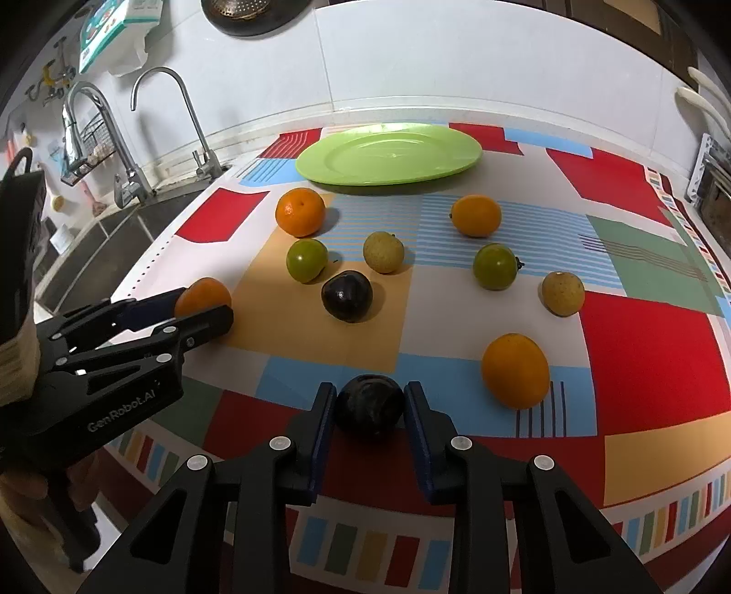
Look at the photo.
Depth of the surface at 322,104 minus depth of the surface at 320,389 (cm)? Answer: 26.3
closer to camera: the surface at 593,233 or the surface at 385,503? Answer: surface at 385,503
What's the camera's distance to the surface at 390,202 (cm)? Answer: 23.6
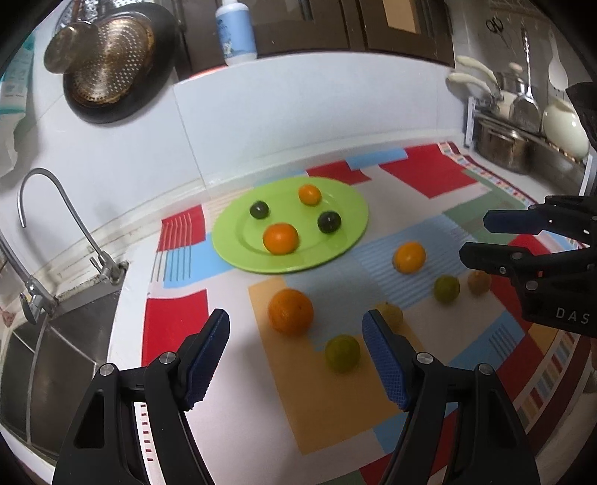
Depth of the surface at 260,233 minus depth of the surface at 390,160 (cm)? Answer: -12.0
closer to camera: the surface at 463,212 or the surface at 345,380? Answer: surface at 345,380
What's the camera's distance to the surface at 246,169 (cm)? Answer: 39.8
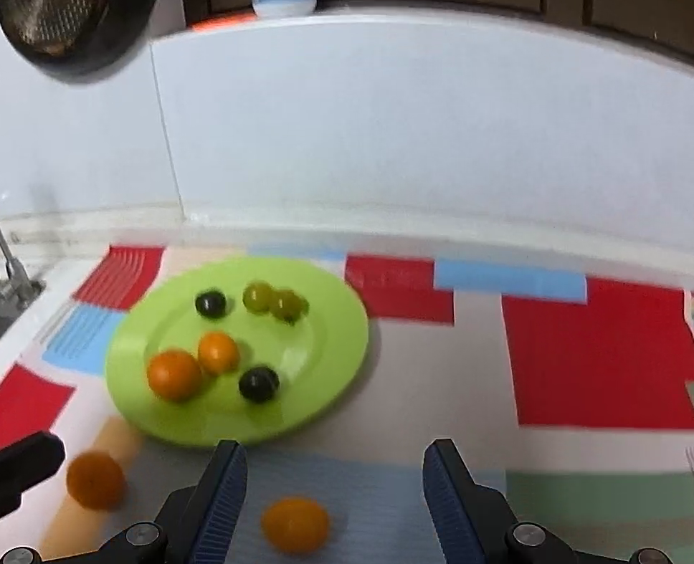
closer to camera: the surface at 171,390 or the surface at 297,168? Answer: surface at 171,390
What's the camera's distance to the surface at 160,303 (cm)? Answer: 38.6
